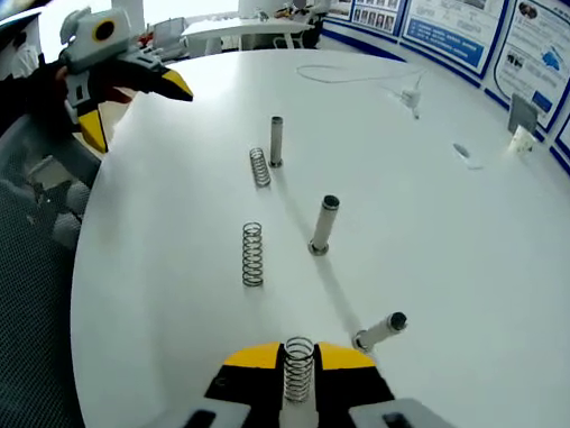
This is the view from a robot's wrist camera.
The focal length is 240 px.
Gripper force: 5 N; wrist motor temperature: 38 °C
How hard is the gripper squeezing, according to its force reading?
5 N
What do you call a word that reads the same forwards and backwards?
It's called a palindrome, and "level" is one example.
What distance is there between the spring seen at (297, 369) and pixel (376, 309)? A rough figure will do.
8 centimeters.
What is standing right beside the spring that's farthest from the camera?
A slim metal pin is standing next to it.
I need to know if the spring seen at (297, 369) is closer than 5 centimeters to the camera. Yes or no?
No.
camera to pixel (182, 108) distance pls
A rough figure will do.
37 centimeters.
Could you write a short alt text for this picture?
A gripper with yellow-and-black fingers holds a coil spring above a table with metal pins and more springs.
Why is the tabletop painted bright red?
The tabletop isn't red; it's white.
